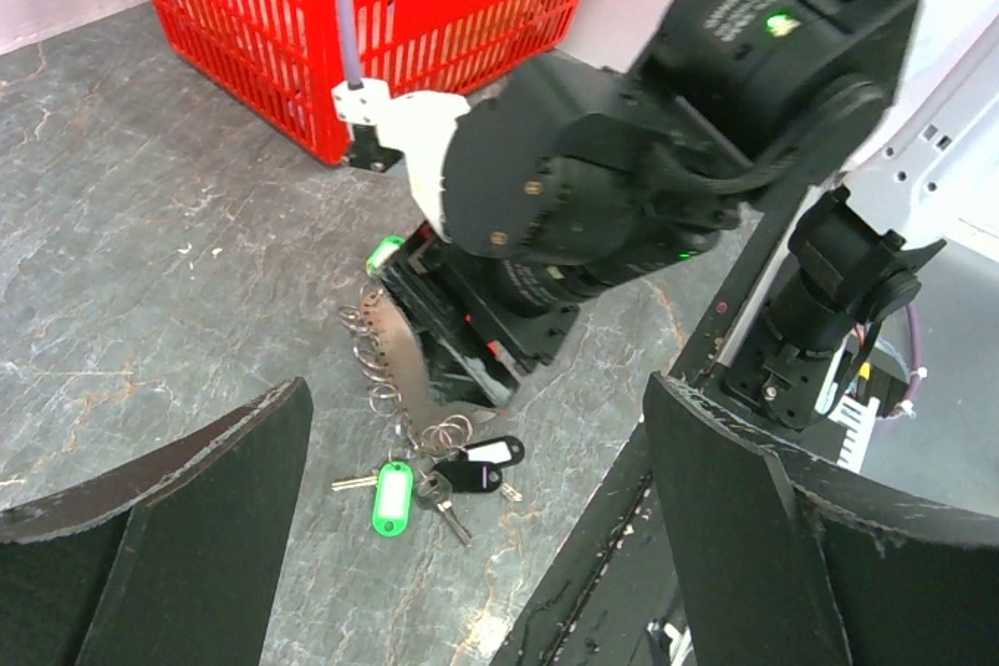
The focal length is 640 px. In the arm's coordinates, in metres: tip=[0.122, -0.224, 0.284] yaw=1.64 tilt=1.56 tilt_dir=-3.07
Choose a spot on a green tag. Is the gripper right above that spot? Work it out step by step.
Green tag: pixel (395, 485)
Spot straight below the gripper: (413, 650)
Offset right in the picture ≈ -0.018 m
Offset up in the picture ≈ 0.096 m
Picture right, in the arm's axes = (cos(yaw), sin(yaw)) = (cos(1.64), sin(1.64)) = (-0.069, 0.998)
Picture up, in the arm's axes = (-sin(yaw), cos(yaw)) = (-0.998, -0.069)
Move = offset right · picture right + offset up · picture up = -0.018 · (-0.069, 0.998) + 0.096 · (-0.998, -0.069) = (-0.095, -0.025) m
Target = tip + move = (0.122, -0.224) + (-0.095, -0.025) = (0.027, -0.249) m
Length of the move = √((-0.095)² + (-0.025)²) = 0.098 m
Lined up (within 0.02 m)? 0.098 ≥ 0.02, so no
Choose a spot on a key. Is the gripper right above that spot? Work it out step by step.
Key: pixel (435, 488)
Spot straight below the gripper: (413, 650)
Offset right in the picture ≈ 0.008 m
Offset up in the picture ≈ 0.098 m
Picture right, in the arm's axes = (cos(yaw), sin(yaw)) = (cos(1.64), sin(1.64)) = (-0.069, 0.998)
Picture up, in the arm's axes = (-sin(yaw), cos(yaw)) = (-0.998, -0.069)
Move = offset right · picture right + offset up · picture up = 0.008 · (-0.069, 0.998) + 0.098 · (-0.998, -0.069) = (-0.098, 0.001) m
Target = tip + move = (0.122, -0.224) + (-0.098, 0.001) = (0.024, -0.223) m
Length of the move = √((-0.098)² + 0.001²) = 0.098 m
Lined up (within 0.02 m)? 0.098 ≥ 0.02, so no
